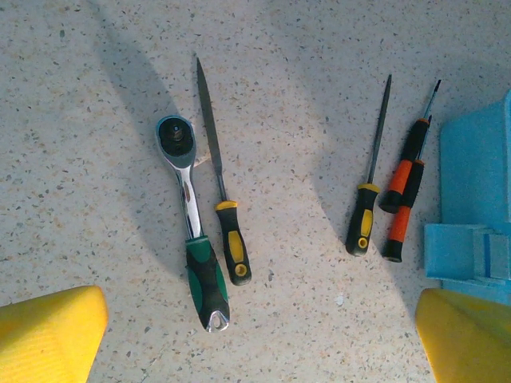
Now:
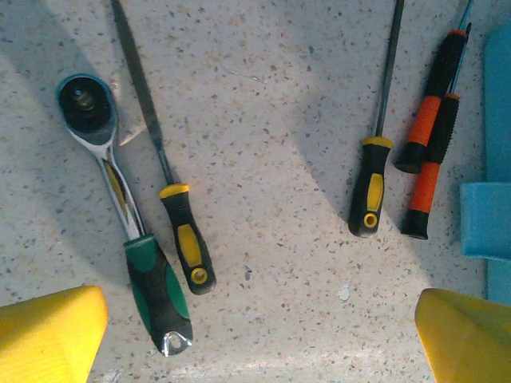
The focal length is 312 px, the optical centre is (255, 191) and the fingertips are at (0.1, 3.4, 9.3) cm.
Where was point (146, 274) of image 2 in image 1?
[202, 264]
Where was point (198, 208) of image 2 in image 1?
[240, 222]
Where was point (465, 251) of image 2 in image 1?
[427, 274]
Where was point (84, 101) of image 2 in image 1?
[176, 134]
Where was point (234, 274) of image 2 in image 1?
[260, 275]
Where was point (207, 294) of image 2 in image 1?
[241, 288]
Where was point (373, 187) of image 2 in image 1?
[365, 219]
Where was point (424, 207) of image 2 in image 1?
[399, 238]
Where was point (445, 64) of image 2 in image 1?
[415, 139]
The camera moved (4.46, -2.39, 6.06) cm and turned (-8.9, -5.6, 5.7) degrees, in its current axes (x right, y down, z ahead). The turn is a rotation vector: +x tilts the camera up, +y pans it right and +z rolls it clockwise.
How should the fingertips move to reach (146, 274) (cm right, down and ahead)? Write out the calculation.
Same point in image 1: (202, 264)
Lens distortion: small
Corrected for the turn = (202, 264) rotated by (8.9, 5.6, -5.7) degrees = (239, 217)
Shift in x = 239 − 146 = 93 px
Pixels from centre = 239 − 255 = -16 px
Depth = (focal length × move right − pixels from centre × move ahead) / shift = (312 × 4.46 − (-16) × 6.06) / 93 = (1391.52 − (-96.96)) / 93 = 1488.48 / 93 = 16.0 cm
Right of the camera = (x − centre x) × depth / focal length = (146 − 255) × 16.0 / 312 = -5.6 cm
Down from the camera = (y − centre y) × depth / focal length = (274 − 191) × 16.0 / 312 = 4.3 cm
From the fingertips = (right, down, depth) − fingertips = (-5.6, 4.3, 16.0) − (0.1, 3.4, 9.3) = (-5.7, 0.9, 6.7) cm
Between the fingers? no
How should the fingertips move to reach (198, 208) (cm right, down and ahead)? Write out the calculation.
Same point in image 1: (240, 222)
Lens distortion: small
Corrected for the turn = (240, 222) rotated by (8.9, 5.6, -5.7) degrees = (271, 173)
Shift in x = 271 − 198 = 73 px
Pixels from centre = 271 − 255 = 16 px
Depth = (focal length × move right − pixels from centre × move ahead) / shift = (312 × 4.46 − 16 × 6.06) / 73 = (1391.52 − 96.96) / 73 = 1294.56 / 73 = 17.7 cm
Right of the camera = (x − centre x) × depth / focal length = (198 − 255) × 17.7 / 312 = -3.2 cm
Down from the camera = (y − centre y) × depth / focal length = (208 − 191) × 17.7 / 312 = 1.0 cm
From the fingertips = (right, down, depth) − fingertips = (-3.2, 1.0, 17.7) − (0.1, 3.4, 9.3) = (-3.3, -2.4, 8.4) cm
Between the fingers? no
